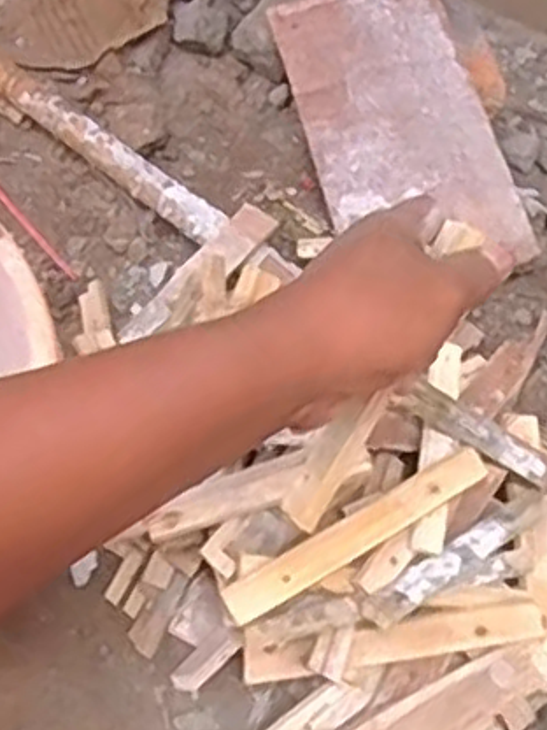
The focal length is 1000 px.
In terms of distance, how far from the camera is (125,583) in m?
0.748

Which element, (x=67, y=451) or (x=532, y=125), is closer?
(x=67, y=451)

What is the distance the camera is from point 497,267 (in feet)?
1.400

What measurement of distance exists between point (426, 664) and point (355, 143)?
46.5 centimetres

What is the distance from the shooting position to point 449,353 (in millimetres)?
740

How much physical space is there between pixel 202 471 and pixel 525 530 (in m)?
0.433

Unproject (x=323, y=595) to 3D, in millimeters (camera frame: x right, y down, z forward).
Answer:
(31, 147, 657)

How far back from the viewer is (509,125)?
97.8 cm

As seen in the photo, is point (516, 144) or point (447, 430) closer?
point (447, 430)

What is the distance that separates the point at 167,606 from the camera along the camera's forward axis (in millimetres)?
735

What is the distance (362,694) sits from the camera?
701mm

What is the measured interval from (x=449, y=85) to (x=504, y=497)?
1.317 ft

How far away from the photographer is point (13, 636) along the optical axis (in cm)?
74.5

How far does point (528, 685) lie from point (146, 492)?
44.3 centimetres

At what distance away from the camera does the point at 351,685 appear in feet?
2.303

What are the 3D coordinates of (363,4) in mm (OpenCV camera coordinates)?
(88, -350, 957)

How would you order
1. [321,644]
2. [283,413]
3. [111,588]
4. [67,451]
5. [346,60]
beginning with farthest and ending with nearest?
[346,60] → [111,588] → [321,644] → [283,413] → [67,451]

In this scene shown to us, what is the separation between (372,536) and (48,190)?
0.479 m

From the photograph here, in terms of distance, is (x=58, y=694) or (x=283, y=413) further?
(x=58, y=694)

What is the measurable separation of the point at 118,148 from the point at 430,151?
11.33 inches

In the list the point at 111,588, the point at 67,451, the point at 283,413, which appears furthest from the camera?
the point at 111,588

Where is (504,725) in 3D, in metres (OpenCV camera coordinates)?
(0.152, 0.239, 0.702)

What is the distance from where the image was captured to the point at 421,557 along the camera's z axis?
68.1 cm
